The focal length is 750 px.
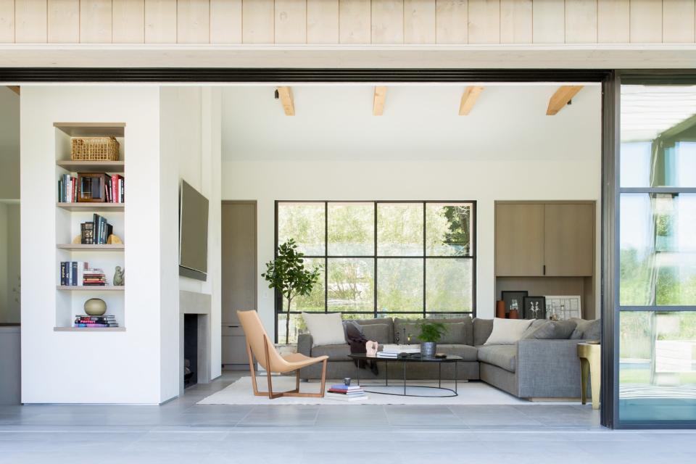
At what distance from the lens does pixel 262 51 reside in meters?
4.59

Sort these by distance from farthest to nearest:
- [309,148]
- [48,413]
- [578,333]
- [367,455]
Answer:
[309,148] > [578,333] > [48,413] > [367,455]

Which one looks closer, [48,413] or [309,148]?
[48,413]

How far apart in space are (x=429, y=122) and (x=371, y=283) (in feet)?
8.10

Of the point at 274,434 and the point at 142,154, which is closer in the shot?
the point at 274,434

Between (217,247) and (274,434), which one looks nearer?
(274,434)

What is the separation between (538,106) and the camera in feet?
31.6

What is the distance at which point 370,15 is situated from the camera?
4555 mm

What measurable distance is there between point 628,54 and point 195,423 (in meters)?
3.90

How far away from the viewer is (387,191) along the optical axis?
10.8m

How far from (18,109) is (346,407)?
518 centimetres

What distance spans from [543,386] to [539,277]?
4231mm

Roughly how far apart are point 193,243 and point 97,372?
5.96 ft

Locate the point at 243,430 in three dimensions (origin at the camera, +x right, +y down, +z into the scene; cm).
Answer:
(-73, 138, 520)

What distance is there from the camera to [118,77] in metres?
5.08

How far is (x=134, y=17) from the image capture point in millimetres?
4555

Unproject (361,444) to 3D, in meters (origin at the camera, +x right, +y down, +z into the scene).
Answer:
(0.08, 1.34, 4.69)

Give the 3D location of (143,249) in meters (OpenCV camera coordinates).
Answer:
(-1.76, 0.15, 6.45)

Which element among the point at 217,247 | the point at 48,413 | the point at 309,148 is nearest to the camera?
the point at 48,413

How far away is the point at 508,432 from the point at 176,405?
2.87 metres

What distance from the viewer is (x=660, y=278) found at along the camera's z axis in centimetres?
511

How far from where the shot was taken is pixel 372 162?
10789 mm

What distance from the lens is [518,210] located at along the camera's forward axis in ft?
35.1
